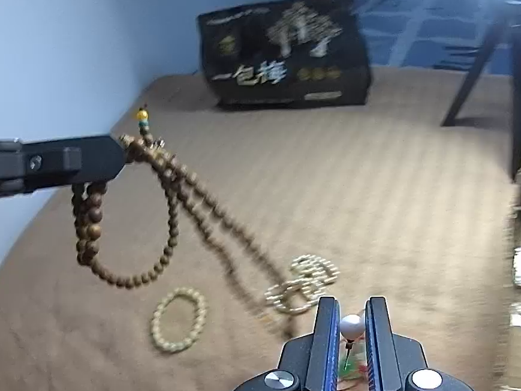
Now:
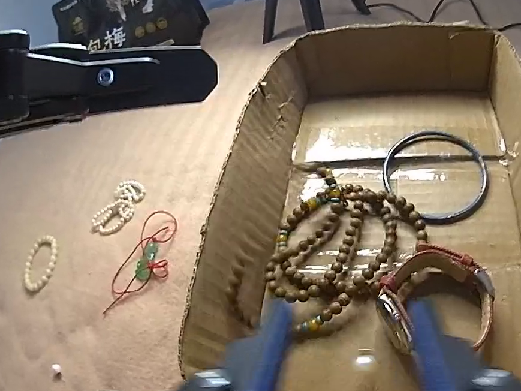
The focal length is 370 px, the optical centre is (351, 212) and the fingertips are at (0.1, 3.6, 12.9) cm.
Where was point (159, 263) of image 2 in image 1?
[370, 366]
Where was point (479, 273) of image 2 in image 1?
out of view
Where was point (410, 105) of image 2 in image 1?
out of view
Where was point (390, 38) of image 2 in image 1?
out of view
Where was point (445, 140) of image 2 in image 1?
out of view
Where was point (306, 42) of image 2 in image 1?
out of view
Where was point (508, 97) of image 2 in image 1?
out of view
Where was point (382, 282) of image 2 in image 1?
out of view
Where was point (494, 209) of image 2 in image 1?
out of view
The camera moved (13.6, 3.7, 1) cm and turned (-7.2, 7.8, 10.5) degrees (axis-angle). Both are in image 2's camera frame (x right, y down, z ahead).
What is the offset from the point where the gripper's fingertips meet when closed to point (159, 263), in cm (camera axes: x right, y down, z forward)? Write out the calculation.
In image 1: (370, 366)
Lens distortion: too large to triangulate
Depth ~ 24.3 cm
Right of the camera ~ -14.1 cm
Down from the camera ~ 3.7 cm
From the fingertips = (right, down, depth) - fingertips = (-14.1, 3.7, 24.3) - (0.1, 3.6, 12.9) = (-14.2, 0.1, 11.4) cm
If I closed now, would that point be between the fingertips? no
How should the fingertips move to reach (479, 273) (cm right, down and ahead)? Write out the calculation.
In image 1: out of view, so can't triangulate
Depth ~ 17.6 cm
Right of the camera ~ 6.4 cm
Down from the camera ~ 3.0 cm
From the fingertips = (right, down, depth) - fingertips = (6.4, 3.0, 17.6) - (0.1, 3.6, 12.9) = (6.3, -0.6, 4.7) cm
If I closed now, would that point be between the fingertips? no
